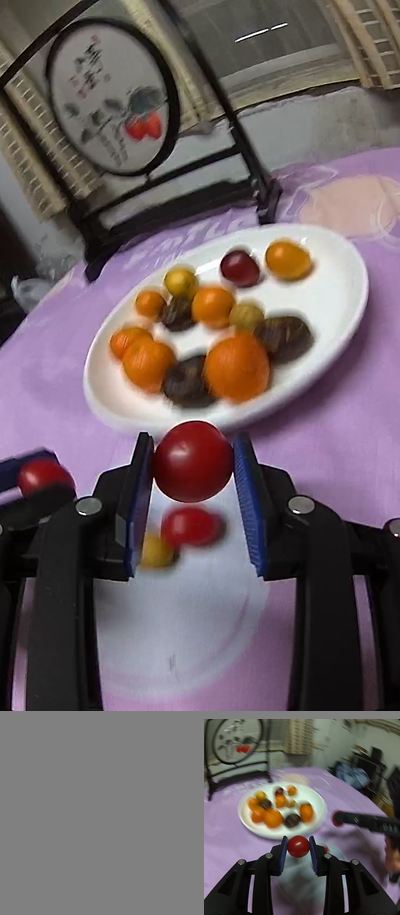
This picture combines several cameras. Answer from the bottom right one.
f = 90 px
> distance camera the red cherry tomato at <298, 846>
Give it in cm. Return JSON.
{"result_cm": 10.2}
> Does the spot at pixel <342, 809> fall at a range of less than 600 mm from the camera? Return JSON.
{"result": true}
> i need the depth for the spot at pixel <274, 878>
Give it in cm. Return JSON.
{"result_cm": 13.7}
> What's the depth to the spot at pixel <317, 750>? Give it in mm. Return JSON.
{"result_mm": 1018}
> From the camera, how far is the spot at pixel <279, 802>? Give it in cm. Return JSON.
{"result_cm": 25.2}
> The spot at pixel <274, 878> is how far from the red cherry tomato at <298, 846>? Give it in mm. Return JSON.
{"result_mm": 97}
